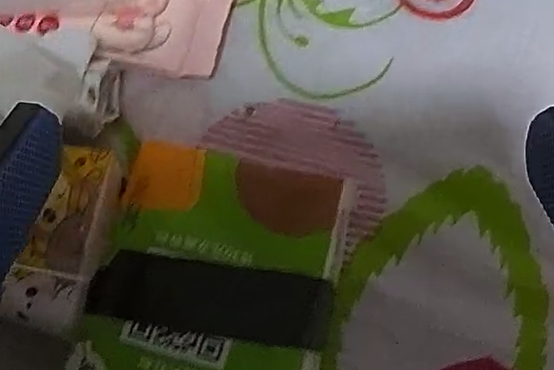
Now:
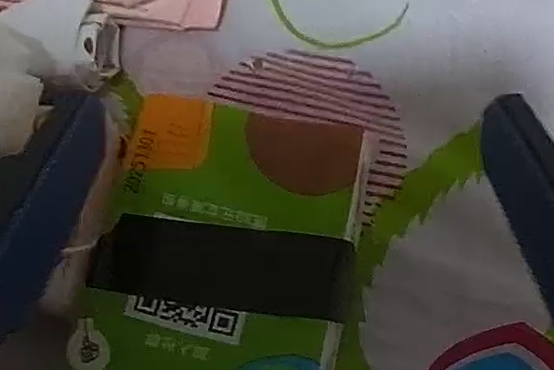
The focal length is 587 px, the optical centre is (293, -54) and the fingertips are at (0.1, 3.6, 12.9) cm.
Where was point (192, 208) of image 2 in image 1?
[184, 245]
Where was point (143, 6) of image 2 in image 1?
[143, 53]
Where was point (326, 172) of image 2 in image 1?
[308, 215]
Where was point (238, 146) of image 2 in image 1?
[228, 189]
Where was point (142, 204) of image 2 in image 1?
[137, 240]
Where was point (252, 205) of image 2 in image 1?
[239, 244]
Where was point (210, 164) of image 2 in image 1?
[201, 205]
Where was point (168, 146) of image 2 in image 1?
[163, 188]
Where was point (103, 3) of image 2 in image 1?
[105, 50]
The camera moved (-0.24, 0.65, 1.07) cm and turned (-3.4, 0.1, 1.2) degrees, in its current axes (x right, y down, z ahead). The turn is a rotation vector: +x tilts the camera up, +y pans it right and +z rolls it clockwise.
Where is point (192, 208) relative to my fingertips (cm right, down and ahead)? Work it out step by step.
In image 1: (184, 245)
Lens distortion: too large to triangulate
Estimated depth ~ 11.1 cm
Right of the camera ~ -2.1 cm
Down from the camera ~ 5.4 cm
From the fingertips = (right, down, depth) - fingertips = (-2.1, 5.4, 11.1) - (0.1, 3.6, 12.9) = (-2.2, 1.8, -1.8) cm
Between the fingers? maybe
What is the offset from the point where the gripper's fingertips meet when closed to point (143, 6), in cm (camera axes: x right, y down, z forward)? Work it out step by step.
In image 1: (143, 53)
Lens distortion: too large to triangulate
Estimated depth ~ 17.0 cm
Right of the camera = (x - centre x) * depth / focal length = (143 - 293) * 17.0 / 587 = -4.3 cm
Down from the camera = (y - centre y) * depth / focal length = (6 - (-54)) * 17.0 / 587 = 1.7 cm
From the fingertips = (right, down, depth) - fingertips = (-4.3, 1.7, 17.0) - (0.1, 3.6, 12.9) = (-4.4, -1.9, 4.1) cm
Between the fingers? no
